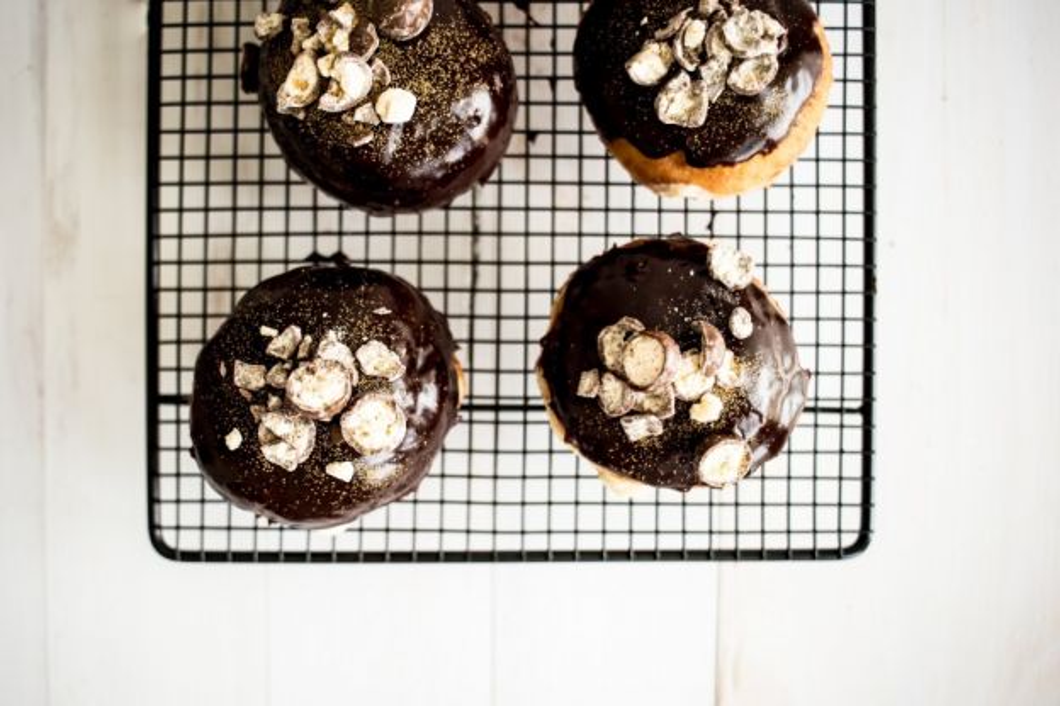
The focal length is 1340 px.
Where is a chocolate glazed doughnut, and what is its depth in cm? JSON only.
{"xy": [673, 367], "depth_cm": 43.2}
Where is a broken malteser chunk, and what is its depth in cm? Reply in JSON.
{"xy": [320, 389], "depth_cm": 43.1}
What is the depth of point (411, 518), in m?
0.550
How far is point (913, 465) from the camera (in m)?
0.560
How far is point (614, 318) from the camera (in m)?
0.450
